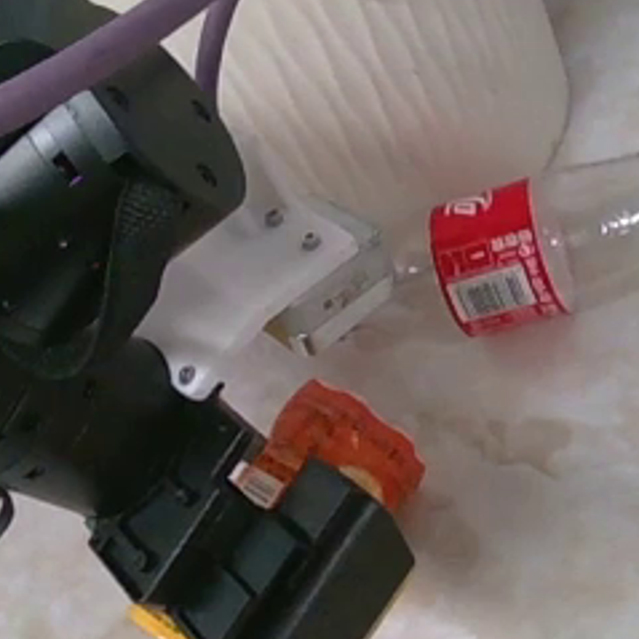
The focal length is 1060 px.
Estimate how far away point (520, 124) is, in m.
0.512
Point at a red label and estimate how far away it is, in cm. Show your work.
Position in the image: (493, 274)
Edges: (473, 200), (513, 324)
Span in pixels = √((513 - 473)² + (324 - 200)²) = 130 px
Physical span ≈ 5.7 cm
Depth = focal length × physical span / span in pixels = 1060 × 5.7 / 130 = 46.5 cm
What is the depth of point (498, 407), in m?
0.461
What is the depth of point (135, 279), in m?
0.233
